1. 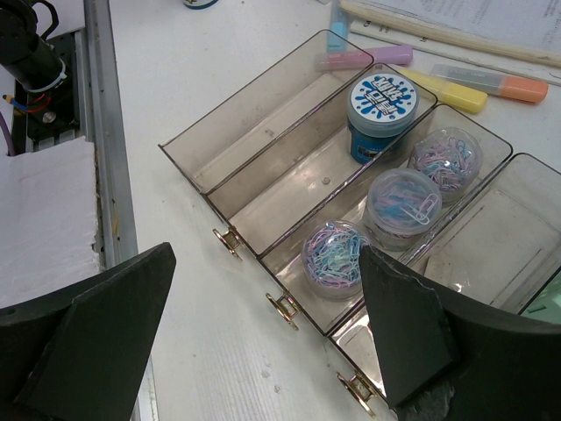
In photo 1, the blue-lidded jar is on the right.
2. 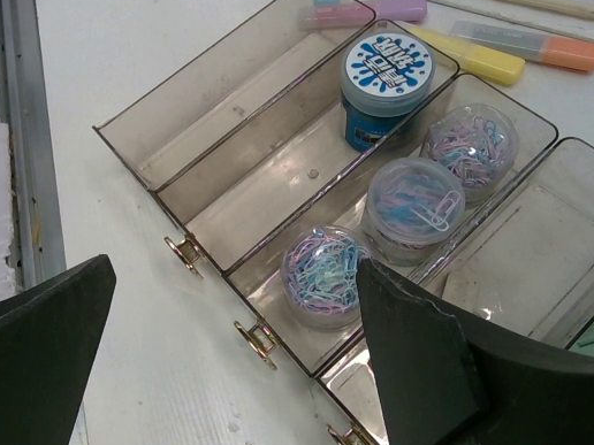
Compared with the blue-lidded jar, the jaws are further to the left in the image.
